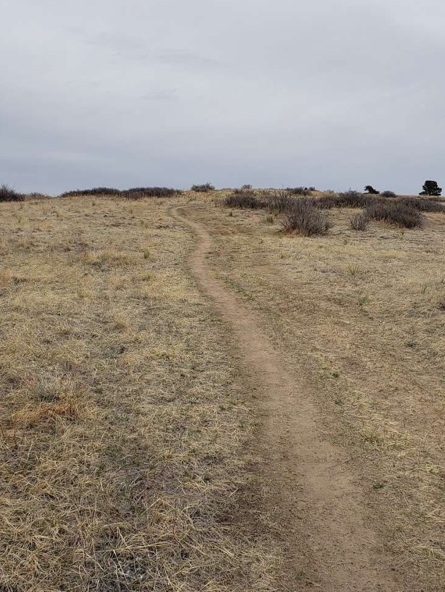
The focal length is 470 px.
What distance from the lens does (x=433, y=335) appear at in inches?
290

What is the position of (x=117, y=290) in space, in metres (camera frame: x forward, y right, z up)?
(10.07, -2.21, 0.12)

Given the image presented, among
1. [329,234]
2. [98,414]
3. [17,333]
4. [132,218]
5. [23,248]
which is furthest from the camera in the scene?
[132,218]

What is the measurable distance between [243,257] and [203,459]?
10142mm

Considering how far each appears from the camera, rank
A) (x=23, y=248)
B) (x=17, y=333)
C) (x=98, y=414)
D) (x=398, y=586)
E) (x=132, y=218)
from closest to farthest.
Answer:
1. (x=398, y=586)
2. (x=98, y=414)
3. (x=17, y=333)
4. (x=23, y=248)
5. (x=132, y=218)

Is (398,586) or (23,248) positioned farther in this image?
(23,248)

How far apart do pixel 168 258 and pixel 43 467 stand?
32.4ft

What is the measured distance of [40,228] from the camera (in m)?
18.1

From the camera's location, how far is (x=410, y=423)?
16.3 feet

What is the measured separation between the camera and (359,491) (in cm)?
392

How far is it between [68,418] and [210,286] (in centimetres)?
625

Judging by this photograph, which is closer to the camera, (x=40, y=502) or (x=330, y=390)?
(x=40, y=502)

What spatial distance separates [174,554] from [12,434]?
6.96 ft

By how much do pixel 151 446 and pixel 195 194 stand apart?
105ft

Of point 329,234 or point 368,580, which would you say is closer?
point 368,580

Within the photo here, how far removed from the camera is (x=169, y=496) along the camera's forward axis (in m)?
3.83

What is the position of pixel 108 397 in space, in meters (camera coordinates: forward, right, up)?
(5.45, -1.30, -1.16)

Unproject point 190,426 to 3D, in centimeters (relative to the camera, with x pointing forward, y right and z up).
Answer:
(487, -33, -135)

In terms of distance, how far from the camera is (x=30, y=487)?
153 inches

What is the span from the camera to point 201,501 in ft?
12.4

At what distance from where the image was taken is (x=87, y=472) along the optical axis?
13.5ft

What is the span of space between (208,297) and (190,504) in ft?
20.8

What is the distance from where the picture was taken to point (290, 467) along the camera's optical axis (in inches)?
168
